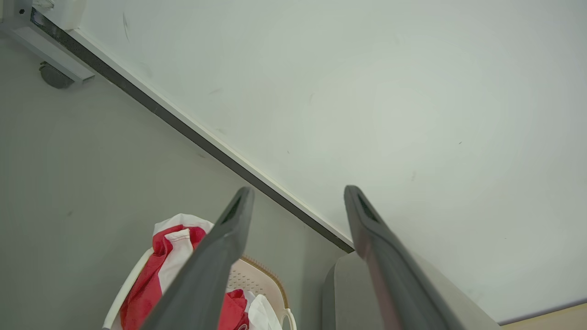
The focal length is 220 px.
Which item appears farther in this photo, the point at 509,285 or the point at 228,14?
the point at 509,285

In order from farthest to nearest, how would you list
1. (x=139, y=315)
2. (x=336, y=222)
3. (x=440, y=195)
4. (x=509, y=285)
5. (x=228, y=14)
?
(x=509, y=285) > (x=336, y=222) > (x=440, y=195) > (x=228, y=14) > (x=139, y=315)

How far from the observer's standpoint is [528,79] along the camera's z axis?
0.54 metres

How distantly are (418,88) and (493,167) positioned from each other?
389 mm

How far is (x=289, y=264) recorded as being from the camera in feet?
2.42

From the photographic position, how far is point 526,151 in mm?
649

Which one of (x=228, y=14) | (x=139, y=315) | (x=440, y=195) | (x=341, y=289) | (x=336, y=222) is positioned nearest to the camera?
(x=139, y=315)

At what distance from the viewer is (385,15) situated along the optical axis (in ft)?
1.63

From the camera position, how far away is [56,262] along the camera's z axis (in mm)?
362

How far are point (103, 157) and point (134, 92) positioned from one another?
9.74 inches

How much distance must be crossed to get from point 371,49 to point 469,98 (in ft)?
0.98

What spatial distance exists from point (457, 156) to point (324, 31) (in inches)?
21.48

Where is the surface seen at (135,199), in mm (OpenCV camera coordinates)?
(-370, 60, 515)

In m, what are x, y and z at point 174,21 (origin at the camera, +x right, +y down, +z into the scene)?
(-0.295, -0.378, 0.542)

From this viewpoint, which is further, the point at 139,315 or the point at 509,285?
the point at 509,285

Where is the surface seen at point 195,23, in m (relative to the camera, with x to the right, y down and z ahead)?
(-0.242, -0.370, 0.540)

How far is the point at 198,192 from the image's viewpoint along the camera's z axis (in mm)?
648

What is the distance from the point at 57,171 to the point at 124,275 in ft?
0.83

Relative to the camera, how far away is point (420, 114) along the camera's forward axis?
623 mm

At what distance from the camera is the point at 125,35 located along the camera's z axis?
0.57 m

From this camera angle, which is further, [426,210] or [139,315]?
[426,210]

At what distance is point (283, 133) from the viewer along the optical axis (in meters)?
0.70
